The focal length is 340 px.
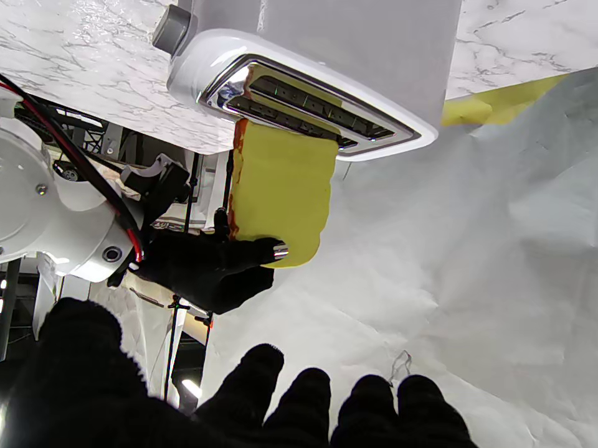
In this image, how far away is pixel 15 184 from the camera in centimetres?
18.4

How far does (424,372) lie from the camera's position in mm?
751

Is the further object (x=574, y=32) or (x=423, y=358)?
(x=423, y=358)

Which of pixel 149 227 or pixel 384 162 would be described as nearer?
pixel 149 227

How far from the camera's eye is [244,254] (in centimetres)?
29.1

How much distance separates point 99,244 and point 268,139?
16.5cm

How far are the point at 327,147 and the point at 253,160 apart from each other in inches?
3.00

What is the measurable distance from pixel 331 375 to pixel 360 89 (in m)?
0.83

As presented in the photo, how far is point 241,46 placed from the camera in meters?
0.20

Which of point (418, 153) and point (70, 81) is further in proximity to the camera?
point (418, 153)

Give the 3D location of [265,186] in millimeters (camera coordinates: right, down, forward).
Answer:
(-32, -34, 312)

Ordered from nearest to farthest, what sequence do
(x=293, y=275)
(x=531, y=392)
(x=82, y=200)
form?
(x=82, y=200) → (x=531, y=392) → (x=293, y=275)

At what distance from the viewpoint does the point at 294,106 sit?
0.921 ft

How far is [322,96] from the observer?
24.9 centimetres

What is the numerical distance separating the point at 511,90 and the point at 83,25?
80.2 cm

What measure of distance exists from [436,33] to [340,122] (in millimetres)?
99

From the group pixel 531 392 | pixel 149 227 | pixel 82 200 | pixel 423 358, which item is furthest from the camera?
pixel 423 358

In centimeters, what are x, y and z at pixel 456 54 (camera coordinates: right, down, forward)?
(19.7, -21.3, 44.7)

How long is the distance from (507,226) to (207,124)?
716 millimetres

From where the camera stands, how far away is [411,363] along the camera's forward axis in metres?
0.79

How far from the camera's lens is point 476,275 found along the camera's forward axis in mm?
768

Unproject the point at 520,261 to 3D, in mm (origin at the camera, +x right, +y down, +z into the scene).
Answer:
(453, 77, 719)

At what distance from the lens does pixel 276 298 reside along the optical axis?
0.99 meters
